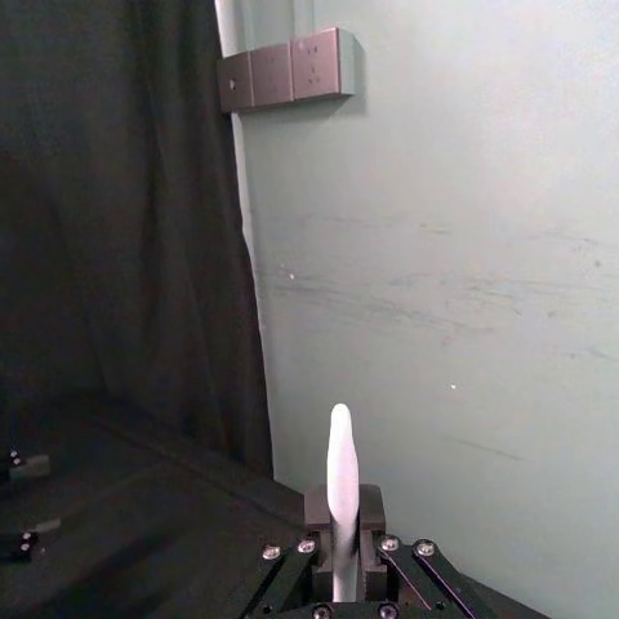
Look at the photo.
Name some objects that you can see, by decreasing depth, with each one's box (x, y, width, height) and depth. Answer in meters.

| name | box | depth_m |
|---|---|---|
| electrical wall socket | [218, 53, 36, 59] | 0.863 |
| electrical wall socket | [250, 44, 44, 63] | 0.810 |
| electrical wall socket | [291, 28, 64, 73] | 0.745 |

